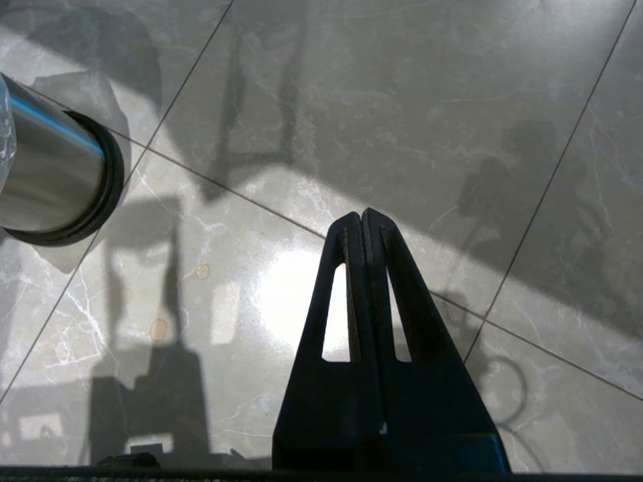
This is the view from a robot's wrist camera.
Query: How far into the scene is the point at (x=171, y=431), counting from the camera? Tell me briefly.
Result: 0.633 m or so.
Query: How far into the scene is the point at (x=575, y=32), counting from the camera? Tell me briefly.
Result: 0.659 m or so.
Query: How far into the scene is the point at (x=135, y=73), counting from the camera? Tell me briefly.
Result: 0.716 m or so.
